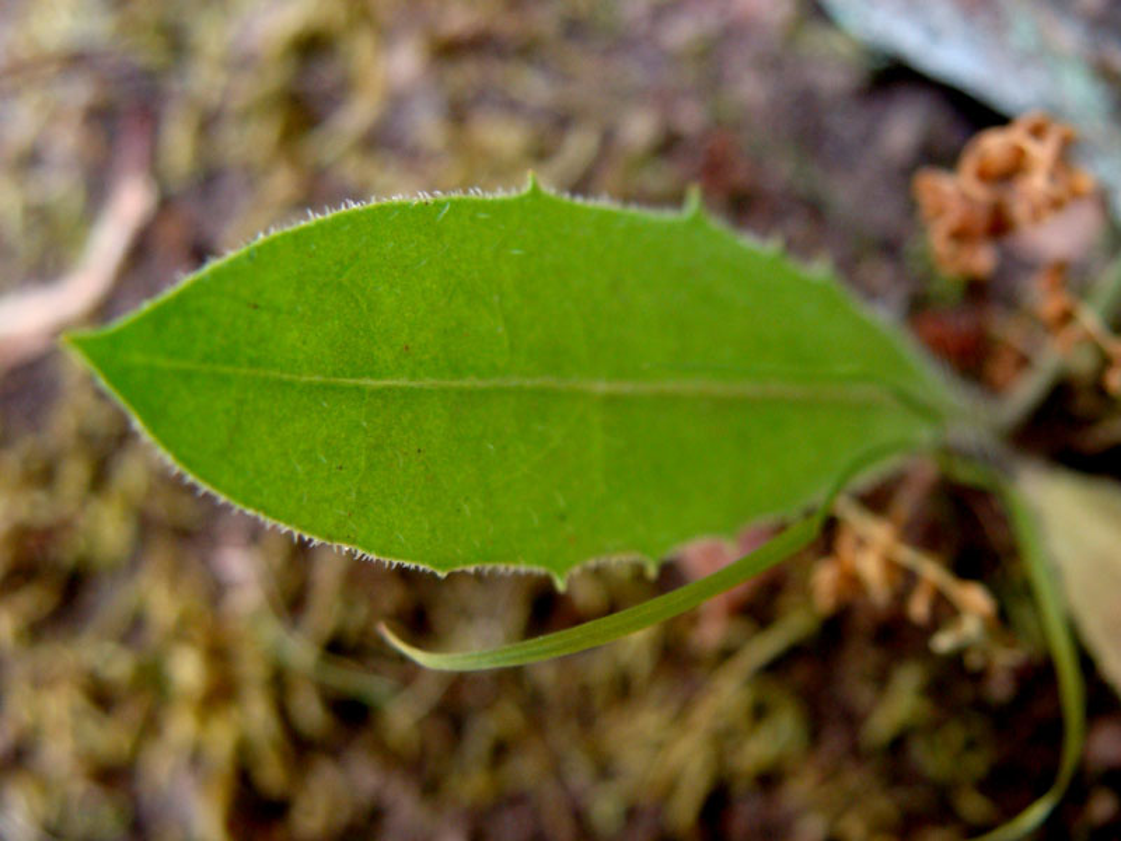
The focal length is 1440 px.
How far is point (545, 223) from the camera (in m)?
0.067
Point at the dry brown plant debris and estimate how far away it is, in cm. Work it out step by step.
Pixel: (998, 191)
Endpoints: (931, 245), (1074, 132)
Span in the image = √((1074 − 931)² + (245 − 132)²) = 182 px
Real span ≈ 1.0 cm
Depth = focal length × real span / span in the image = 1440 × 1.0 / 182 = 7.9 cm
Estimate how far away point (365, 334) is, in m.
0.060
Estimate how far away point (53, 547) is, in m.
0.099
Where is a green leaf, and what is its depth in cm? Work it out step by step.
Pixel: (517, 379)
Endpoints: (90, 365), (945, 386)
Span in the image = √((945 − 90)² + (386 − 365)²) = 855 px
Real span ≈ 3.9 cm
Depth = focal length × real span / span in the image = 1440 × 3.9 / 855 = 6.6 cm
